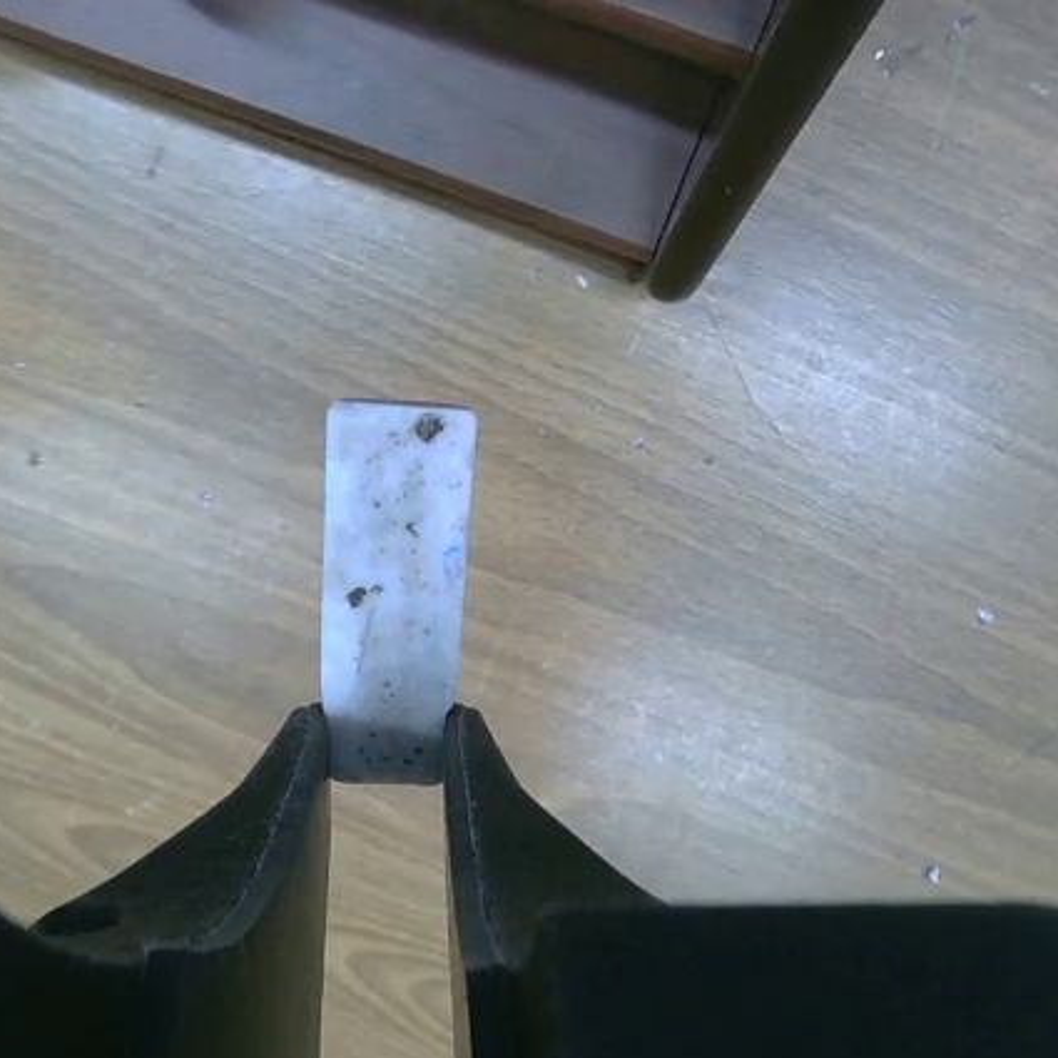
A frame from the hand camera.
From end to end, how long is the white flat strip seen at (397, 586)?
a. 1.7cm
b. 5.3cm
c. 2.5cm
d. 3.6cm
b.
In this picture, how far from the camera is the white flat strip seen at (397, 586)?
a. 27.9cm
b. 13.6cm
b.
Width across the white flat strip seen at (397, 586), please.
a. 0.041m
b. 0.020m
b.
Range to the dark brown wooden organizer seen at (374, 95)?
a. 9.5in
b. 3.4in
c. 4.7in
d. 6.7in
d.
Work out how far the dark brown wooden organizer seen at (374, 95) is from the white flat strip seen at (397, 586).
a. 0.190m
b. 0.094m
b.
